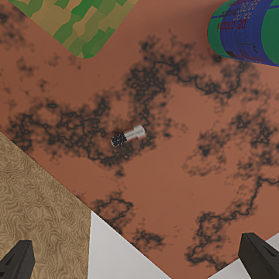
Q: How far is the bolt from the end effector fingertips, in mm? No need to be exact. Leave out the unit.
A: 156
